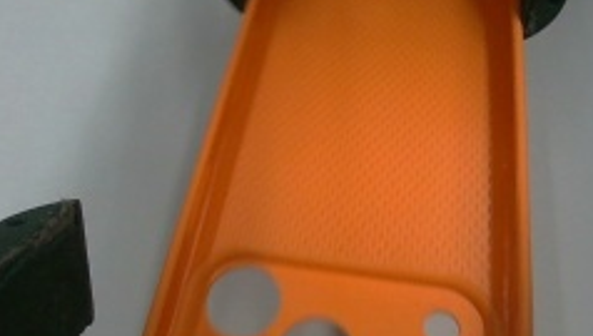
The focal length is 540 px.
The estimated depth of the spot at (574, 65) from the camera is 24.1 cm.
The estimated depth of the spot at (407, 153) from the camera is 18.7 cm.
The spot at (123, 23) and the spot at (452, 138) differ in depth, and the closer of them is the spot at (452, 138).
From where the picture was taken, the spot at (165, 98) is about 24.8 cm away.
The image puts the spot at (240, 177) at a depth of 18.8 cm.
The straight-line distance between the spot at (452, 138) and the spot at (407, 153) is 1.7 cm.
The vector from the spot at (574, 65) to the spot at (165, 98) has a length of 18.5 cm.
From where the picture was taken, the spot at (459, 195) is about 17.8 cm away.
